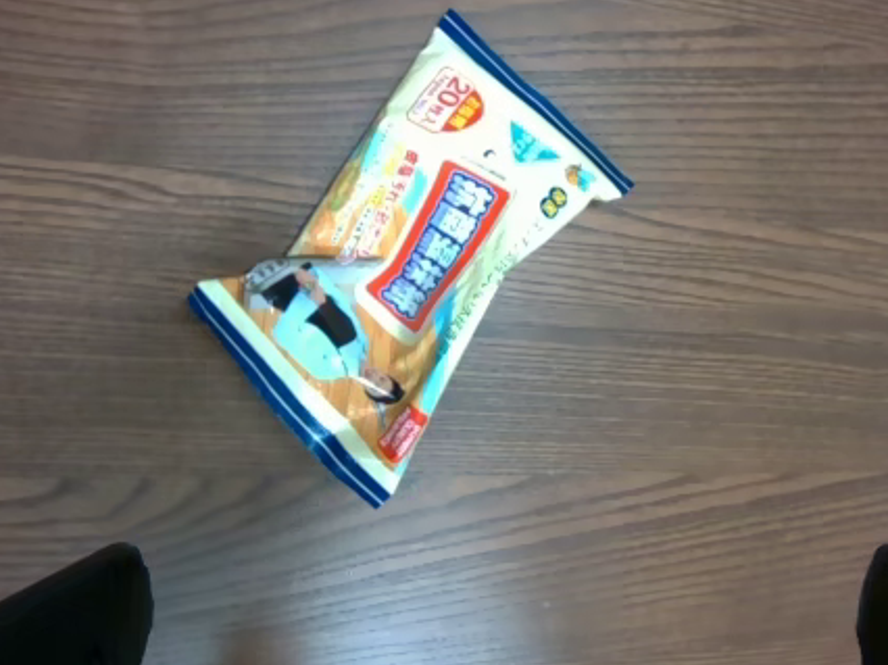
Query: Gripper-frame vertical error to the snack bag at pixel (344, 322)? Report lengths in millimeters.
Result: 63 mm down
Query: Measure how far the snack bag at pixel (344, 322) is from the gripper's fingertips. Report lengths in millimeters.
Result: about 249 mm
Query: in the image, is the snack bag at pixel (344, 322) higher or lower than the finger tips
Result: higher
